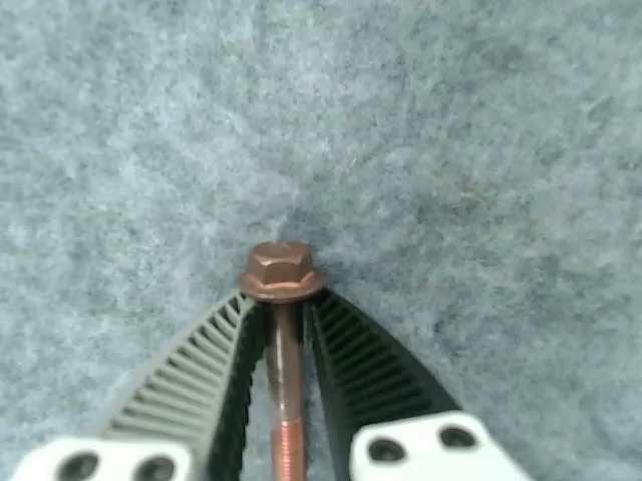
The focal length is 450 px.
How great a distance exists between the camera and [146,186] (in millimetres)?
119

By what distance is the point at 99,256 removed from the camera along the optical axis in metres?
0.120

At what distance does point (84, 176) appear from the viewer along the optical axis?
0.385 ft

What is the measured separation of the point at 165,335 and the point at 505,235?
9.9 centimetres

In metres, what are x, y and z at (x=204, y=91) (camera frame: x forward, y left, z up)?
(0.117, 0.030, 0.039)

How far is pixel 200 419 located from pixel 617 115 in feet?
0.432

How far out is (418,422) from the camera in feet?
0.254

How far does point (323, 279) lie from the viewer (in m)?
0.116

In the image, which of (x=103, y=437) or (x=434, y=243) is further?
(x=434, y=243)

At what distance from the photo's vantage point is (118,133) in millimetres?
117

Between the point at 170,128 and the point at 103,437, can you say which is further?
the point at 170,128

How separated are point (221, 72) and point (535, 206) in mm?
93

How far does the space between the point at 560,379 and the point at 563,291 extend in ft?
0.088

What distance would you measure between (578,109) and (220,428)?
0.398 ft

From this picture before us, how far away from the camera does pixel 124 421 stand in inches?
3.12

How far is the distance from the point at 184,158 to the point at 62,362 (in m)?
0.065

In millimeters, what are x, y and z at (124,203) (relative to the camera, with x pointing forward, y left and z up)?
(119, 51, 10)

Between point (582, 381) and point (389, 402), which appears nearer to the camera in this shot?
point (389, 402)

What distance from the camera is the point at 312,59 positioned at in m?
0.118

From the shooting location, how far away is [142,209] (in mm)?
120

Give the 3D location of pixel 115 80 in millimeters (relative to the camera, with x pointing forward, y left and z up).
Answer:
(115, 52, 41)
